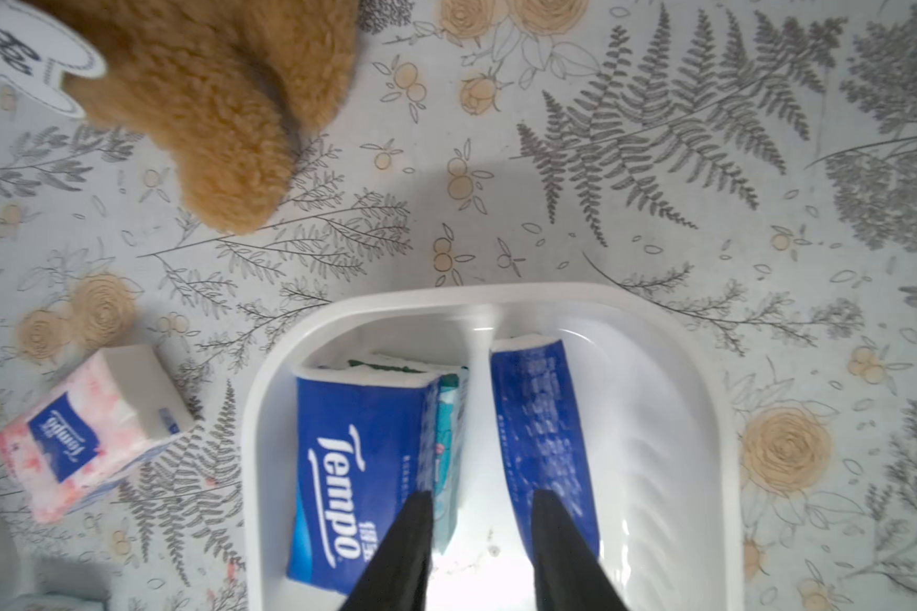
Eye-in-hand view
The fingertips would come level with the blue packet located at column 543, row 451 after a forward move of 30 mm.
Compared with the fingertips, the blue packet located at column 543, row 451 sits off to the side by 22 mm to the right.
